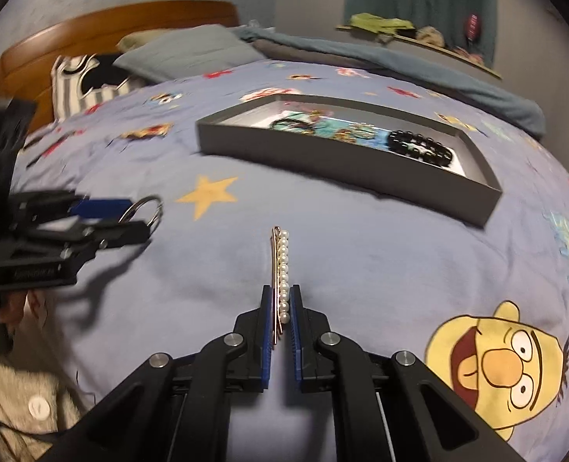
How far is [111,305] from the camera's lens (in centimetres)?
12.4

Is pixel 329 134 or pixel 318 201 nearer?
pixel 318 201

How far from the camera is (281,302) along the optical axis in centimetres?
11.8

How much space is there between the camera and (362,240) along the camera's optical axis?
0.14 m

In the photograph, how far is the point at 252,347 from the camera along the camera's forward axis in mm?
74

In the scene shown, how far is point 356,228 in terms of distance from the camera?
0.15 meters

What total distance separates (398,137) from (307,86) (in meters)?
0.40

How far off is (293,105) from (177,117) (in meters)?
0.22

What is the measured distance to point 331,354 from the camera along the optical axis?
6.9 centimetres

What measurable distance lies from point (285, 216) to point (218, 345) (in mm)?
106

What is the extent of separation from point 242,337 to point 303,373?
0.03m

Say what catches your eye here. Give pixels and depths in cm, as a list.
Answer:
- pearl hair pin (282, 261): 13.5 cm

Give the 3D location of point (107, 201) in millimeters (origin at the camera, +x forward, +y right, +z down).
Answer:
(162, -150, -26)

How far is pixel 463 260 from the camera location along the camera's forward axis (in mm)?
122

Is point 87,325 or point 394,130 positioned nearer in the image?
point 87,325

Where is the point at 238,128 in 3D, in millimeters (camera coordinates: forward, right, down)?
(200, -41, -93)

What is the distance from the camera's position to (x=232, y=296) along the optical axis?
0.13 meters

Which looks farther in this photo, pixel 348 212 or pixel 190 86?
pixel 190 86
